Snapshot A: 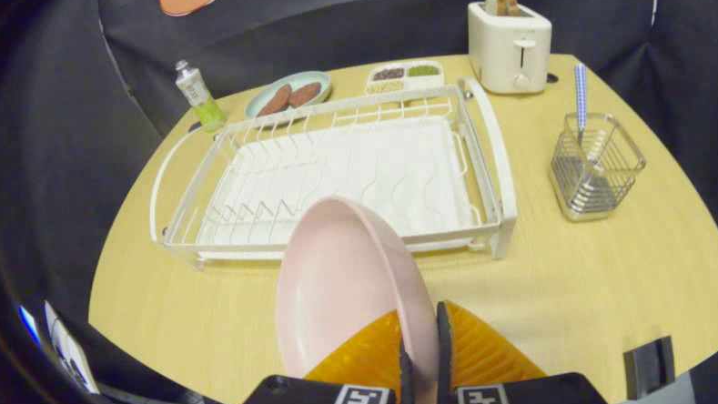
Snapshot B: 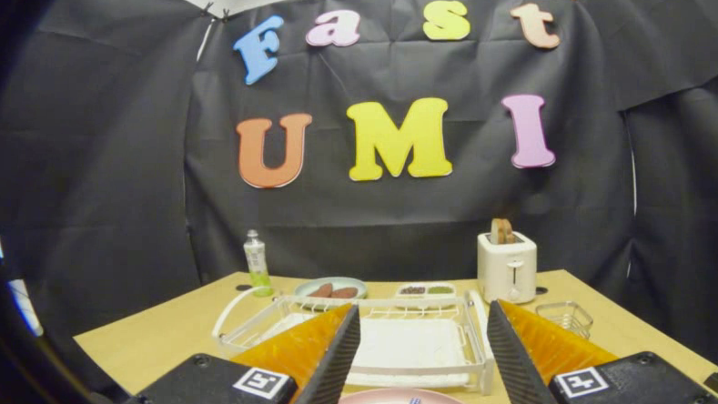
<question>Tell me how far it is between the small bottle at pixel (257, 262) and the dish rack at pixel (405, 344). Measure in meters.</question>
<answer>0.485</answer>
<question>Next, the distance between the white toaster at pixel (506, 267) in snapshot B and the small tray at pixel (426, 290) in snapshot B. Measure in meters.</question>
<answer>0.251</answer>
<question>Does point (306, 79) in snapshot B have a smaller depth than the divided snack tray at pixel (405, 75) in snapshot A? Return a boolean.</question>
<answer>false</answer>
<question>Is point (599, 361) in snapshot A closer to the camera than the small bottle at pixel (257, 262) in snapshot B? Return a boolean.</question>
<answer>true</answer>
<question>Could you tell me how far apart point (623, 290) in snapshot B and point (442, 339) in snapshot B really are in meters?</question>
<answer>0.943</answer>
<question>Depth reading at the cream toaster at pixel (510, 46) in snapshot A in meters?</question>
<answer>0.359</answer>
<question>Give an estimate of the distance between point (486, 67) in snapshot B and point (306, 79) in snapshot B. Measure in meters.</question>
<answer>0.697</answer>
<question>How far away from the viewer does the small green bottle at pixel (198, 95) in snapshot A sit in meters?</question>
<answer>0.542</answer>
